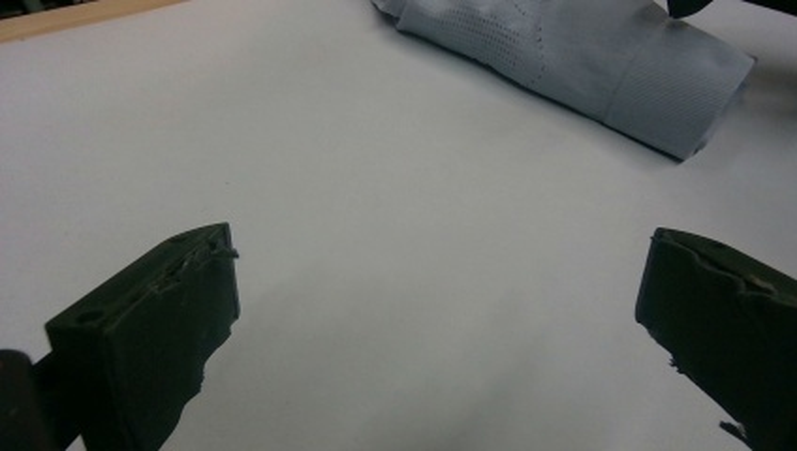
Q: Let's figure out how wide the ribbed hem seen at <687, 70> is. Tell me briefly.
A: 2.3 in
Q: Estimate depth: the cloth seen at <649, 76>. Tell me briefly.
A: 9.7 in from the camera.
